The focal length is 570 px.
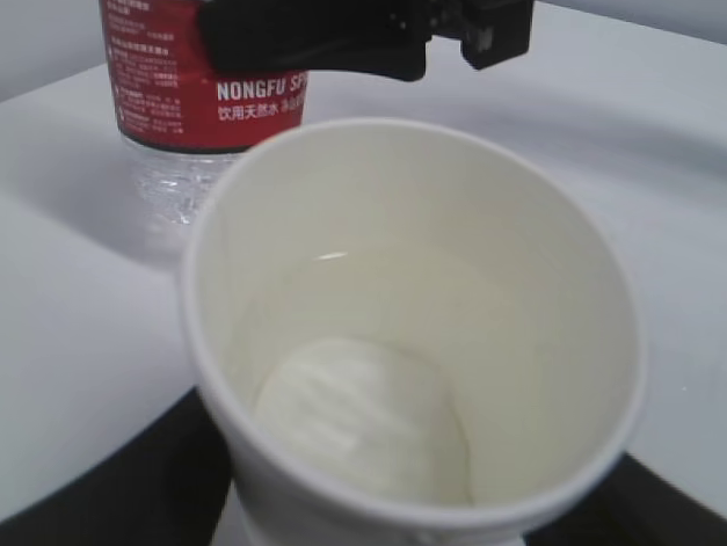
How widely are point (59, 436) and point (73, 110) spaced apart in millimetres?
220

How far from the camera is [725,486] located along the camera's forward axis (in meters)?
0.19

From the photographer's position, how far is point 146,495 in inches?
3.06

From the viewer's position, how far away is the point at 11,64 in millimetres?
376

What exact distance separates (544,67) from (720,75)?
0.512 ft

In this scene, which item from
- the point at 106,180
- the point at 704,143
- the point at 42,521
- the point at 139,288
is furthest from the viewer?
the point at 704,143

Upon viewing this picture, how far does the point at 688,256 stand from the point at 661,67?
26.6 centimetres

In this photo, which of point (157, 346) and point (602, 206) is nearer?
point (157, 346)

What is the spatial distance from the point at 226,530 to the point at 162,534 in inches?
3.48

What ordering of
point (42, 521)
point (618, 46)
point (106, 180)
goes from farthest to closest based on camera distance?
point (618, 46) > point (106, 180) > point (42, 521)

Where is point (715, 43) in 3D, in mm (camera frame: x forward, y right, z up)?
(532, 331, 216)

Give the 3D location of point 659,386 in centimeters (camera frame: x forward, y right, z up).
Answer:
(22.0, 11.2, -4.3)

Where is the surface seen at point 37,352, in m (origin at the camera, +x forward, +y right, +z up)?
(0.200, -0.112, -0.027)

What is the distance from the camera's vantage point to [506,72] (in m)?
0.43

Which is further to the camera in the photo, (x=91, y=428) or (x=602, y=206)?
(x=602, y=206)

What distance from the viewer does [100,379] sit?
0.19 m

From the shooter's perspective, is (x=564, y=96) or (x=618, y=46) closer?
(x=564, y=96)

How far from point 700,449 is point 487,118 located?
0.24 metres

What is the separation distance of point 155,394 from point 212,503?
9.4 cm

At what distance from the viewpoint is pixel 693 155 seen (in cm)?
36.1

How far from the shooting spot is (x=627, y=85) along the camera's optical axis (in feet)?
1.44

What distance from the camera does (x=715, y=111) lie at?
1.366ft

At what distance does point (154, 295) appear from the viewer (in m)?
0.22
